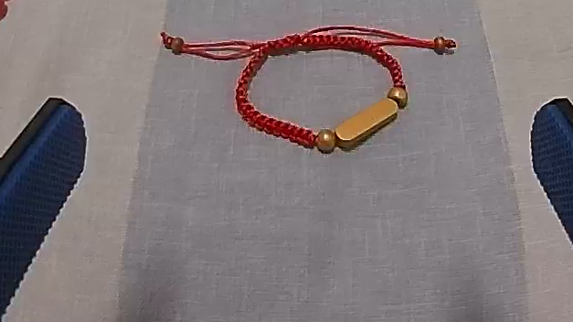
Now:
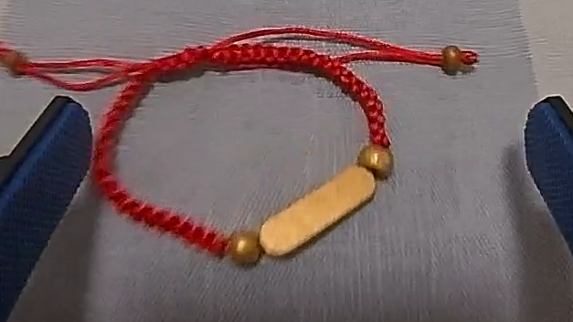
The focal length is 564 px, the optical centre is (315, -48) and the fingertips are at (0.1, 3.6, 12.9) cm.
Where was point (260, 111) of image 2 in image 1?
[330, 70]
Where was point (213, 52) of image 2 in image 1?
[303, 38]
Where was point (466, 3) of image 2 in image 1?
[449, 15]
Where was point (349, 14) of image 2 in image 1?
[379, 19]
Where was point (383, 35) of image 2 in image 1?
[399, 31]
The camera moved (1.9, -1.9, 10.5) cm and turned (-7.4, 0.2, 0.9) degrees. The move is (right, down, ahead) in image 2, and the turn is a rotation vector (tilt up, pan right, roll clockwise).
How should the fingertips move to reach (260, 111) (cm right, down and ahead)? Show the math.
Match in image 1: (330, 70)
Lens distortion: small
With the camera's turn undone = (330, 70) rotated by (7.4, -0.2, -0.9) degrees = (329, -5)
Disparity in y = -5 - 111 = -116 px
Pixels from centre = -5 - (-48) = 43 px
Depth = (focal length * move down - pixels from centre * move ahead) / disparity = (564 * (-1.9) - 43 * 10.5) / (-116) = (-1071.6 - 451.5) / (-116) = -1523.1 / (-116) = 13.1 cm
Right of the camera = (x - centre x) * depth / focal length = (260 - 315) * 13.1 / 564 = -1.3 cm
Down from the camera = (y - centre y) * depth / focal length = (111 - (-48)) * 13.1 / 564 = 3.7 cm
Offset = (right, down, depth) - fingertips = (-1.3, 3.7, 13.1) - (0.1, 3.6, 12.9) = (-1.4, 0.1, 0.2) cm
Between the fingers? yes
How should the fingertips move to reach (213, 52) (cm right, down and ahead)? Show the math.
Match in image 1: (303, 38)
Lens distortion: small
With the camera's turn undone = (303, 38) rotated by (7.4, -0.2, -0.9) degrees = (302, -35)
Disparity in x = 302 - 213 = 89 px
Pixels from centre = 302 - 315 = -13 px
Depth = (focal length * move right - pixels from centre * move ahead) / disparity = (564 * 1.9 - (-13) * 10.5) / 89 = (1071.6 - (-136.5)) / 89 = 1208.1 / 89 = 13.6 cm
Right of the camera = (x - centre x) * depth / focal length = (213 - 315) * 13.6 / 564 = -2.5 cm
Down from the camera = (y - centre y) * depth / focal length = (52 - (-48)) * 13.6 / 564 = 2.4 cm
Offset = (right, down, depth) - fingertips = (-2.5, 2.4, 13.6) - (0.1, 3.6, 12.9) = (-2.6, -1.2, 0.7) cm
Between the fingers? maybe
